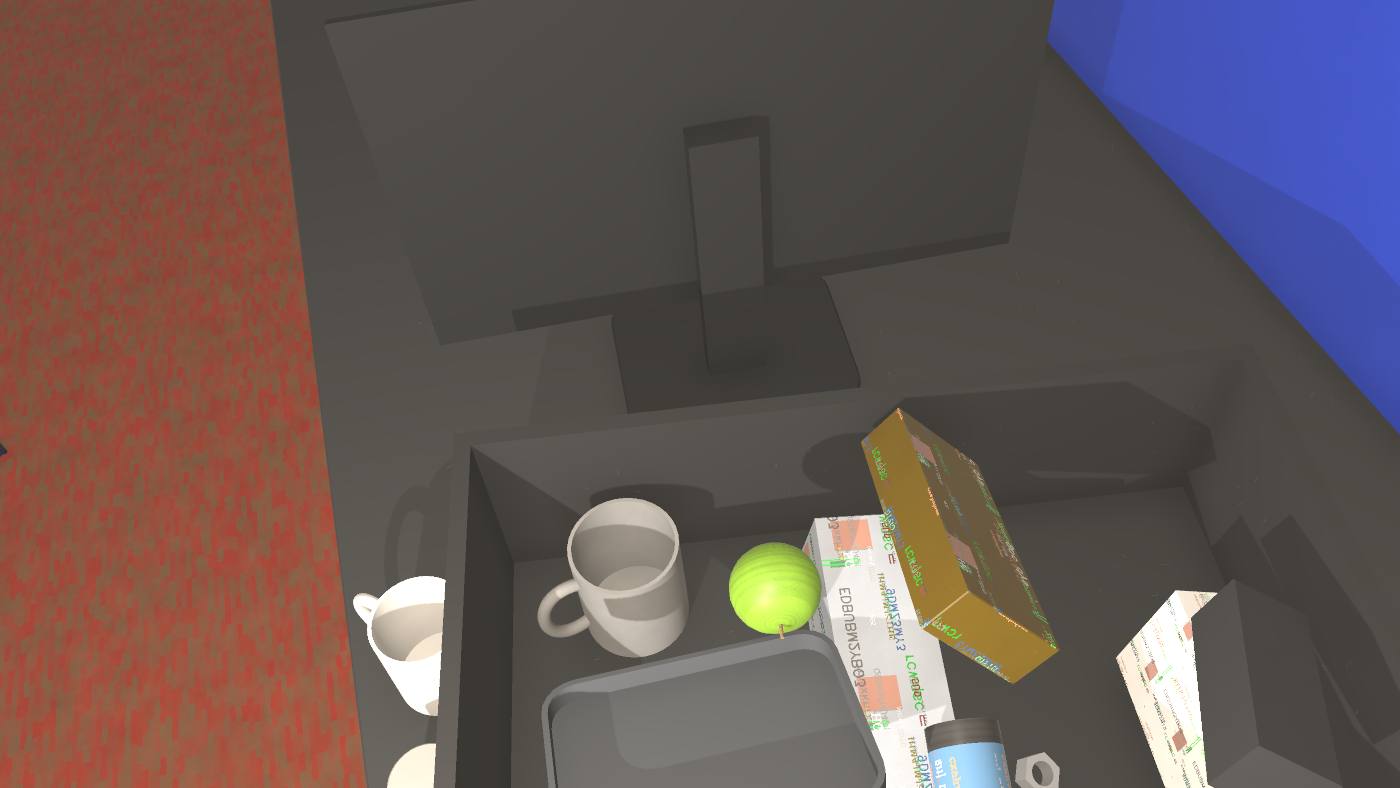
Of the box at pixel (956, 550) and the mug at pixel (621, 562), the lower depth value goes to the box.
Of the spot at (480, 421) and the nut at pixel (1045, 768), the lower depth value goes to the nut at pixel (1045, 768).
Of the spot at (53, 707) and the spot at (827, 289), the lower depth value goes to the spot at (827, 289).
